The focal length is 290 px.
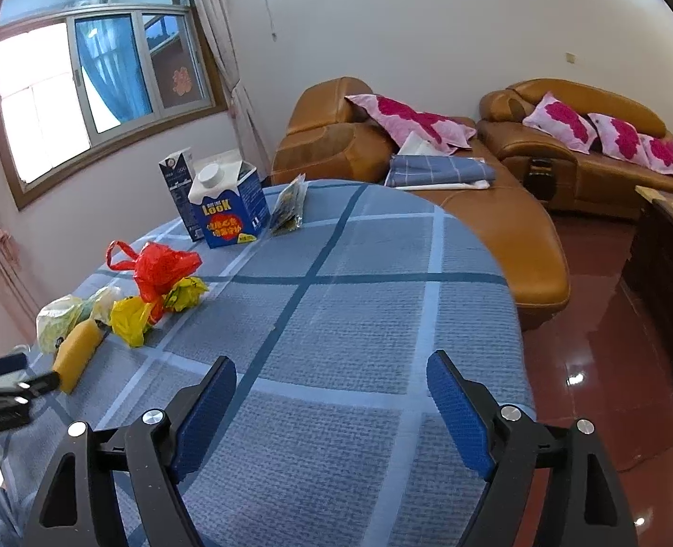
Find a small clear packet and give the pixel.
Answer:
(291, 204)

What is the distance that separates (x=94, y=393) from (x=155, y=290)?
0.118 meters

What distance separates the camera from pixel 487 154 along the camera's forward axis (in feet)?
4.345

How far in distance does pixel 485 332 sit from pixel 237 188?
0.948 ft

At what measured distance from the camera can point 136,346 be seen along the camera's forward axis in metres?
0.220

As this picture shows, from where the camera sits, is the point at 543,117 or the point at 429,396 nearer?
the point at 429,396

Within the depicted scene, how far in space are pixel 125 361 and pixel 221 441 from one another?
146 millimetres

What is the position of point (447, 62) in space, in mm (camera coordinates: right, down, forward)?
(902, -1696, 1763)

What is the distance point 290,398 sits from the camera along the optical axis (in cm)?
15.7

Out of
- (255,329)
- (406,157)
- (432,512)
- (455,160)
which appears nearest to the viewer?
(432,512)

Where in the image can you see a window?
(96, 78)

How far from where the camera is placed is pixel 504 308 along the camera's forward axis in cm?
17.0

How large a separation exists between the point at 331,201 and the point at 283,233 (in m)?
0.082

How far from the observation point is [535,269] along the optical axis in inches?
22.98

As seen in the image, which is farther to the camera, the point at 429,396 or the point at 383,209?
the point at 383,209

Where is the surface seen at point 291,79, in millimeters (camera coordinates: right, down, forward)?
(-373, -1686, 2105)

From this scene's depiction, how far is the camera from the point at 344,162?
41.45 inches

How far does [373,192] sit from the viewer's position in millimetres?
372

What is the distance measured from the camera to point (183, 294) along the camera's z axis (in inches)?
9.50
